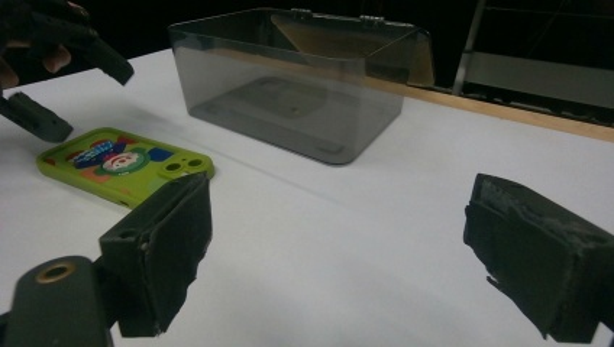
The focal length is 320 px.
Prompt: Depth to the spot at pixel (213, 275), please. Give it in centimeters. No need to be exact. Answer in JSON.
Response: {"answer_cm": 20}

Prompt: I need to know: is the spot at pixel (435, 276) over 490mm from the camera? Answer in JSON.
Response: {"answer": false}

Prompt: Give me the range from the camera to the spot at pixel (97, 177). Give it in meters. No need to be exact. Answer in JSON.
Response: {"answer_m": 0.26}

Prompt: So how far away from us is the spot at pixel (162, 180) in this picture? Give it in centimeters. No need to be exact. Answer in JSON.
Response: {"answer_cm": 26}

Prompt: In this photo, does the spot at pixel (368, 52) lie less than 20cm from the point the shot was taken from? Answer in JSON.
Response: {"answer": false}

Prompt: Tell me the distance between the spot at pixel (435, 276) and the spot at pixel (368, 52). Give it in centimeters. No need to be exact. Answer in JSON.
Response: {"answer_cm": 30}

